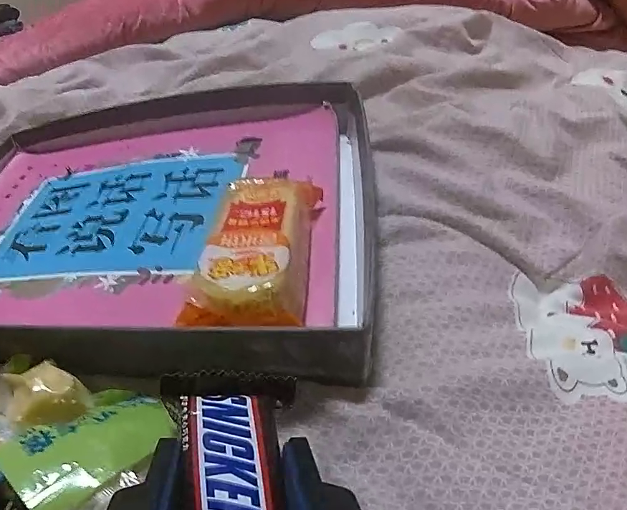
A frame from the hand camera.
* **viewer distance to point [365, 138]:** 9.1 inches
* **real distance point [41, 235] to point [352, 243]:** 7.5 inches
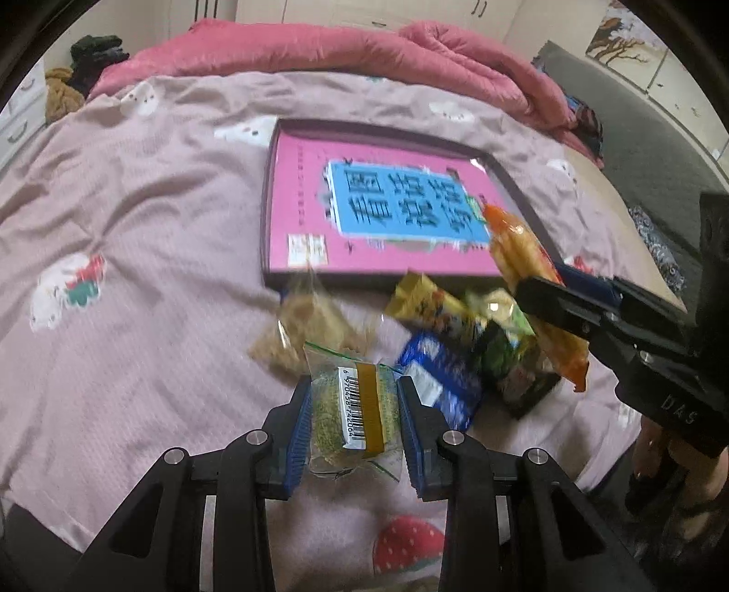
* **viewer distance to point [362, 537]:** 4.8 inches
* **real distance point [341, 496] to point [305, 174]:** 10.9 inches
